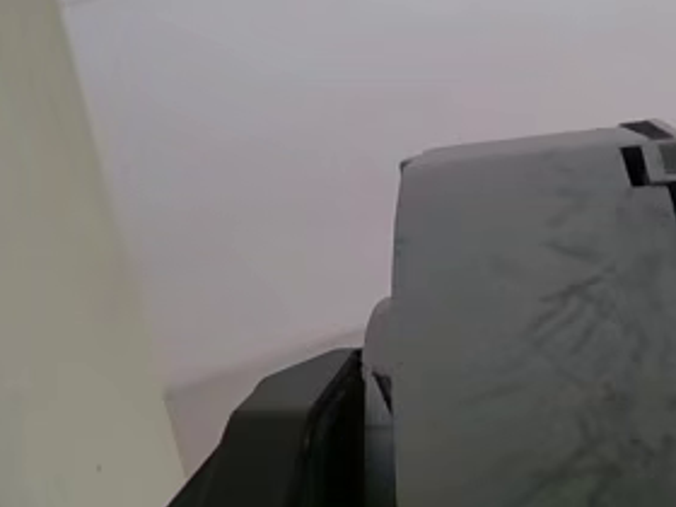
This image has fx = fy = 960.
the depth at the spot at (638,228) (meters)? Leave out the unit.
0.090

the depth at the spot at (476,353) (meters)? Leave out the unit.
0.085

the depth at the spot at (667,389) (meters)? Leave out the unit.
0.079

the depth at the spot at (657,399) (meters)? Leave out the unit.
0.078

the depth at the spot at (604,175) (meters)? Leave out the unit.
0.095

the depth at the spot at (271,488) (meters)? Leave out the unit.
0.074

